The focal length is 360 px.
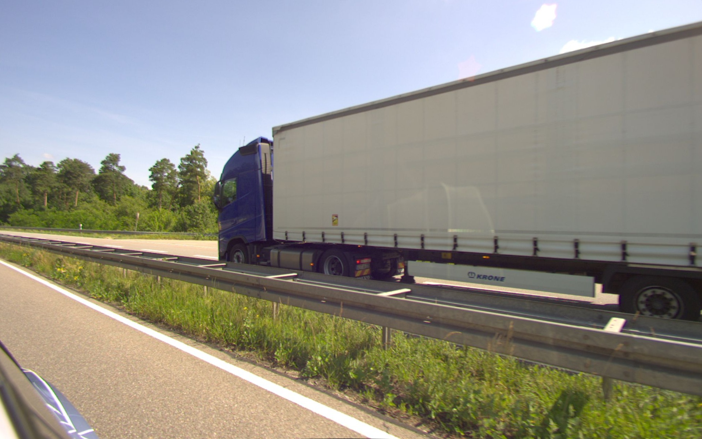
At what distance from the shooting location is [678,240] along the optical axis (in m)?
4.66

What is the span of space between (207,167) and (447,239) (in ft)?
252

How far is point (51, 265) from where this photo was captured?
11811 mm

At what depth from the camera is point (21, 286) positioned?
32.0ft

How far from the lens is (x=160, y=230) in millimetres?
37977

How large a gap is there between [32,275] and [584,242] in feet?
48.9

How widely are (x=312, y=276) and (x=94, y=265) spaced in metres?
5.84

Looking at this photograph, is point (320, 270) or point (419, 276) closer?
point (419, 276)

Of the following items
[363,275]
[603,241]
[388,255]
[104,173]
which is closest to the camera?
[603,241]

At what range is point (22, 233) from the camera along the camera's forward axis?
56179 mm

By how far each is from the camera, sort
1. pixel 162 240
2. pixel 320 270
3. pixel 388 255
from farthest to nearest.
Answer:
pixel 162 240, pixel 388 255, pixel 320 270

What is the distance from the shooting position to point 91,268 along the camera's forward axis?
9.42 metres

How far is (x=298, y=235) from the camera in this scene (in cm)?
917

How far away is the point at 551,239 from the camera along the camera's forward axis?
5.57 m

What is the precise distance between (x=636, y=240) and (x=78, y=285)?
10947 millimetres

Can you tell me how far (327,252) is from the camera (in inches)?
374

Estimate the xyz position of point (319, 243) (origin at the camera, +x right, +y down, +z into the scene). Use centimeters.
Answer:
(-63, 57, 863)

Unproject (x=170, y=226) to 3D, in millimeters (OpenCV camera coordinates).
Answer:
(-18456, 895, 38385)

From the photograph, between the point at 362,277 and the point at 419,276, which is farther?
the point at 362,277

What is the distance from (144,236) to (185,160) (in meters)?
39.7

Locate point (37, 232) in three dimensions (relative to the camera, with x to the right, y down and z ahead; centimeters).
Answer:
(-4661, 215, 5515)

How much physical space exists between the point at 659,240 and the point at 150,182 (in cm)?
8705

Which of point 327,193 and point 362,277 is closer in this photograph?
point 362,277
